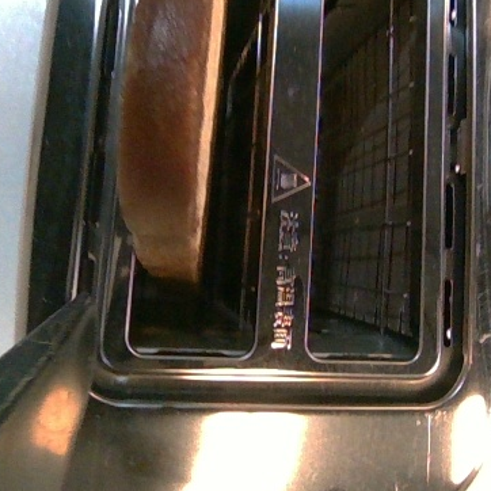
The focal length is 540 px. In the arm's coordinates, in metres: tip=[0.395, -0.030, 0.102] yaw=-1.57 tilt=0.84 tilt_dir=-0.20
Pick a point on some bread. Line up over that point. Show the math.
Bread: pixel (178, 21)
Where the gripper would land: (236, 331)
Gap right in the image ≈ -0.026 m
Gap up in the image ≈ 0.070 m
Image right, in the arm's axes = (cos(yaw), sin(yaw)) = (cos(-1.57), sin(-1.57)) = (0.001, -1.000)
Image up, in the arm's axes = (-sin(yaw), cos(yaw)) = (1.000, 0.001)
Move = gap right × image right + gap up × image up = -0.026 × (0.001, -1.000) + 0.070 × (1.000, 0.001) = (0.070, 0.026) m
New position = tip + move = (0.395, -0.030) + (0.070, 0.026) = (0.465, -0.004) m
Distance to move = √(0.070² + 0.026²) = 0.075 m
Lined up to begin with (within 0.02 m)? 0.075 ≥ 0.02, so no
